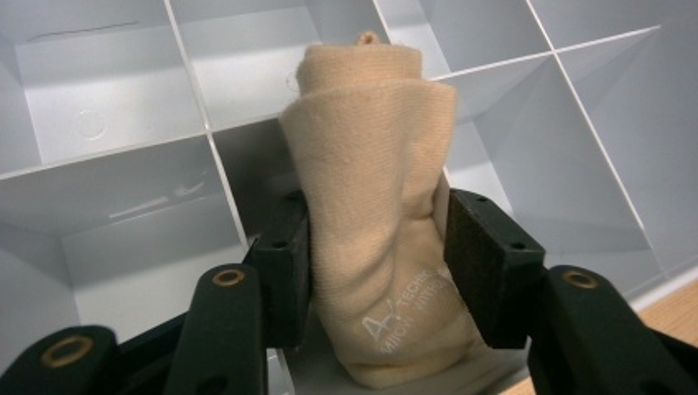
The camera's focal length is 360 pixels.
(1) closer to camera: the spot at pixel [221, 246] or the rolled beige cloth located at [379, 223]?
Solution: Of the rolled beige cloth located at [379, 223] and the spot at pixel [221, 246], the one nearer the lens is the rolled beige cloth located at [379, 223].
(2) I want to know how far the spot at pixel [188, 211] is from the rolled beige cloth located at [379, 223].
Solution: The Euclidean distance from the spot at pixel [188, 211] to the rolled beige cloth located at [379, 223] measures 91 mm.
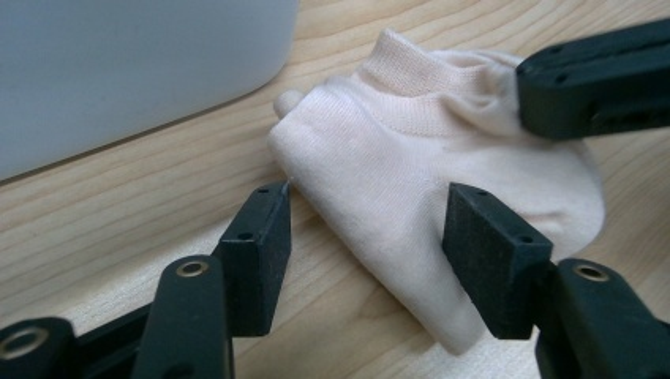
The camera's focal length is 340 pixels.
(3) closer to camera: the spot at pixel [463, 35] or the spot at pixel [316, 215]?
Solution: Of the spot at pixel [316, 215] and the spot at pixel [463, 35], the one nearer the lens is the spot at pixel [316, 215].
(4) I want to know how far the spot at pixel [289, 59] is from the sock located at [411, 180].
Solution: The Euclidean distance from the spot at pixel [289, 59] to the sock located at [411, 180] measures 85 mm.
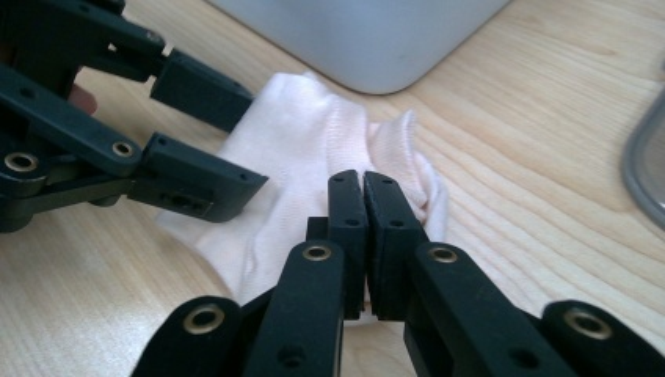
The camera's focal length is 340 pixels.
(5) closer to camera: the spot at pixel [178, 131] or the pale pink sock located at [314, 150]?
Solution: Of the pale pink sock located at [314, 150] and the spot at pixel [178, 131], the one nearer the lens is the pale pink sock located at [314, 150].
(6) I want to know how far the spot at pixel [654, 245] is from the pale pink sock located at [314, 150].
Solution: The Euclidean distance from the spot at pixel [654, 245] to the pale pink sock located at [314, 150] measures 142 mm.
